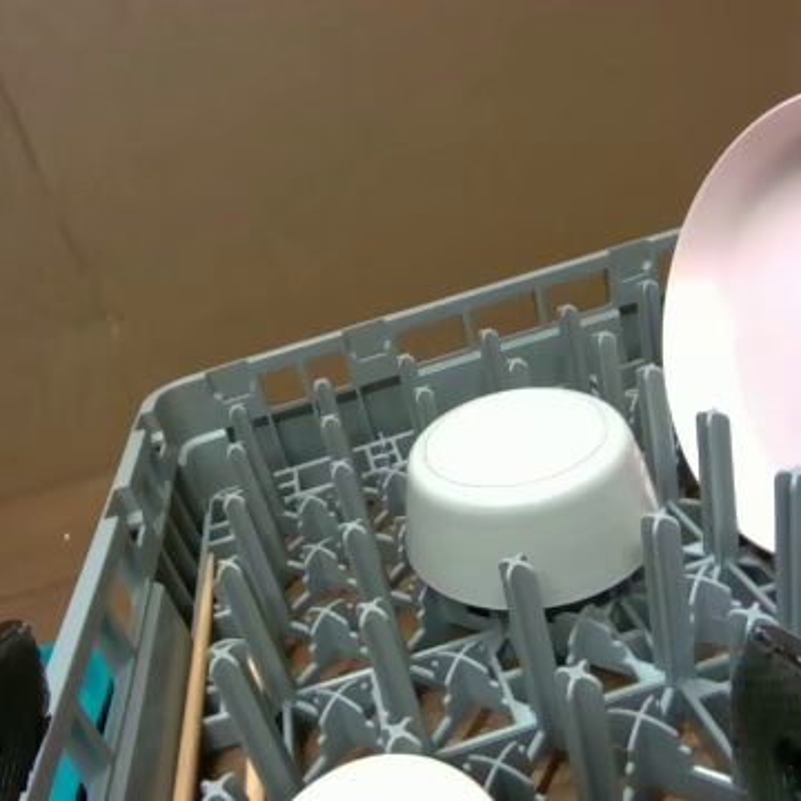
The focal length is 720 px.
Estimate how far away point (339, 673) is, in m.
0.336
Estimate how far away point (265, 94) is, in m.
0.524
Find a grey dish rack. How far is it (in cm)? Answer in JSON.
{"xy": [261, 486], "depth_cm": 46.2}
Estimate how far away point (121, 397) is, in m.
0.607
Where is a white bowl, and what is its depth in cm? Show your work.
Pixel: (528, 475)
Edge pixels: (408, 499), (655, 499)
Span in the image = 655 - 408 = 247 px
Physical span ≈ 10.1 cm
Depth = focal length · physical span / span in the image = 720 · 10.1 / 247 = 29.4 cm
